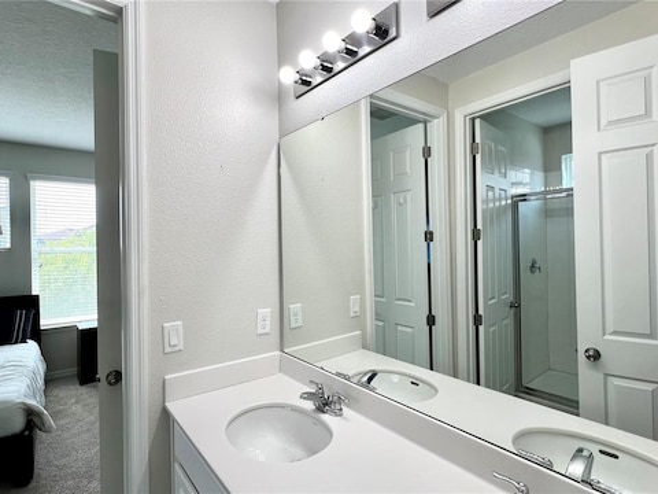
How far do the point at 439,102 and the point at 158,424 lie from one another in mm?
1471

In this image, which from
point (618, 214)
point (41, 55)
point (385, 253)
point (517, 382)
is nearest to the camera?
point (618, 214)

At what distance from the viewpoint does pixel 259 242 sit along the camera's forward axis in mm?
1633

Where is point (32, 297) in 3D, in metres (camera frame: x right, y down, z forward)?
(-3.15, 0.53, 3.96)

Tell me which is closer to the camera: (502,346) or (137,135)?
(502,346)

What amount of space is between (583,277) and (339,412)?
84cm

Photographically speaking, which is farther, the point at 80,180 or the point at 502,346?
the point at 80,180

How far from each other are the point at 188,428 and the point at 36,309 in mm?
3830

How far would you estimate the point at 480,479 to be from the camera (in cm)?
89

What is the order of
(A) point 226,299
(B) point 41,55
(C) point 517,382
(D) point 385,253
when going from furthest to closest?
(B) point 41,55, (A) point 226,299, (D) point 385,253, (C) point 517,382

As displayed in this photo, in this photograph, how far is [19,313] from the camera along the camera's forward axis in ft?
12.1

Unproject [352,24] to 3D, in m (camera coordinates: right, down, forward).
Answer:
(0.08, -0.75, 1.25)

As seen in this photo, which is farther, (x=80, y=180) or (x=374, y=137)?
(x=80, y=180)

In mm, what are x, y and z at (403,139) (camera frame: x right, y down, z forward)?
(241, -347, 1199)

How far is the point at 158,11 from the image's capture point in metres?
1.37

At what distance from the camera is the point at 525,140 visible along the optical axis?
88cm

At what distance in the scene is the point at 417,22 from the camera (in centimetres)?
111

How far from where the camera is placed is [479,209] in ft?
3.25

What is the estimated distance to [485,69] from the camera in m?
0.97

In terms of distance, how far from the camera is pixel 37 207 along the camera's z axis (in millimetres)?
4138

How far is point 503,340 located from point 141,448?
1.28 metres

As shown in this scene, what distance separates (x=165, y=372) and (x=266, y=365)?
1.39 feet

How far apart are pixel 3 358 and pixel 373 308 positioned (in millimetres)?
3393
